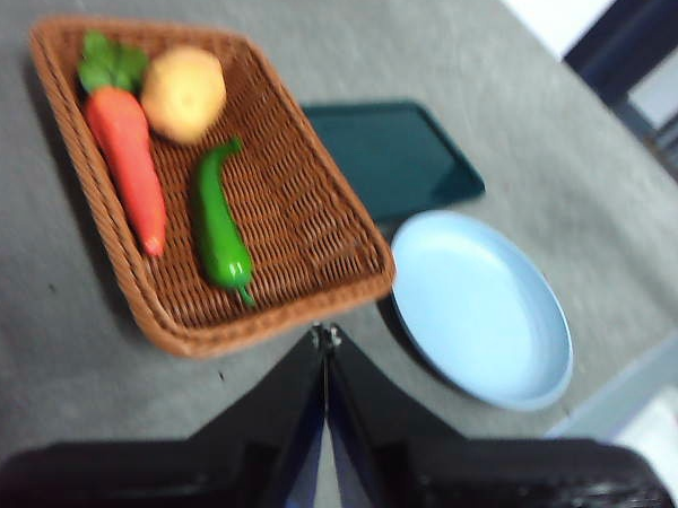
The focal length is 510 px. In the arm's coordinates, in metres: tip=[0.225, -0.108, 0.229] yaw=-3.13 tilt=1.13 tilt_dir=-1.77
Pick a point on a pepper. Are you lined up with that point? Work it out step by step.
Pepper: at (218, 221)
Going straight down, the gripper lands: below the image
Offset right in the image ≈ -0.012 m
Offset up in the image ≈ 0.186 m
Image right, in the arm's axes = (cos(yaw), sin(yaw)) = (cos(-3.13), sin(-3.13)) = (-1.000, -0.012)
Image up, in the arm's axes = (-sin(yaw), cos(yaw)) = (0.012, -1.000)
Move = offset right × image right + offset up × image up = -0.012 × (-1.000, -0.012) + 0.186 × (0.012, -1.000) = (0.014, -0.186) m
Target = tip + move = (0.225, -0.108) + (0.014, -0.186) = (0.239, -0.294) m
Distance to move = √(0.014² + (-0.186)²) = 0.187 m
Lined up (within 0.02 m)? 0.187 ≥ 0.02, so no
